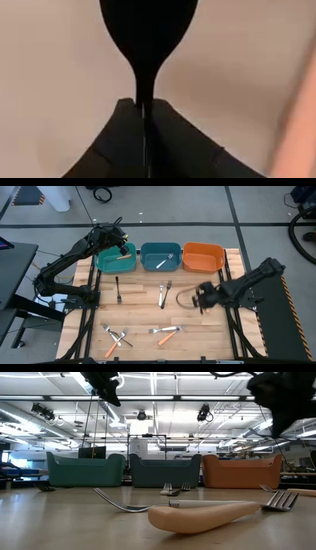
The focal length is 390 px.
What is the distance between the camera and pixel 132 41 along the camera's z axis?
10.2 cm

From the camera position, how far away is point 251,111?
22.8 centimetres

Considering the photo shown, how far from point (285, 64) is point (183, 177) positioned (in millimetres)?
168

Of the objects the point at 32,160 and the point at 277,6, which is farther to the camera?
the point at 32,160

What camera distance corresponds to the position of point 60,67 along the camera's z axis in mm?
240

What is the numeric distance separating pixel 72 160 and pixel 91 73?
0.057 meters

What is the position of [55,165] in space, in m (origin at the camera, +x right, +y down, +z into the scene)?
(-0.066, 0.049, 0.248)

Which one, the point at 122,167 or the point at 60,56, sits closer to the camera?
the point at 122,167

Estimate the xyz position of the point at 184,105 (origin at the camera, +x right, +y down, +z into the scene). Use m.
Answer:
(0.015, 0.009, 0.233)

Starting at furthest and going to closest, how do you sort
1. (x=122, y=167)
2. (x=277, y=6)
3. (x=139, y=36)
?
(x=277, y=6), (x=139, y=36), (x=122, y=167)

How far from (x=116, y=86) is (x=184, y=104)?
4.2 cm

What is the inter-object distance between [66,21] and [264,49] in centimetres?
11.9

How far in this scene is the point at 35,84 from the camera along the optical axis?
0.798 feet

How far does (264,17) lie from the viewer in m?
0.221

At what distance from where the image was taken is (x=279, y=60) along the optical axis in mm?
223

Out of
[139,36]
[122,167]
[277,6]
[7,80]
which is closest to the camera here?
[122,167]

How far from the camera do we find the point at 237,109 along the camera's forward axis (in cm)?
22.9

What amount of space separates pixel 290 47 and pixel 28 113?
0.535ft

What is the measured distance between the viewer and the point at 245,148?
0.759 feet

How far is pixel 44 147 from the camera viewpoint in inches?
9.74

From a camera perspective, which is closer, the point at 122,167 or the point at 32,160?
the point at 122,167

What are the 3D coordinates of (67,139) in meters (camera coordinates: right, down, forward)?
(-0.058, 0.032, 0.245)

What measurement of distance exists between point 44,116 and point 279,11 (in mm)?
154
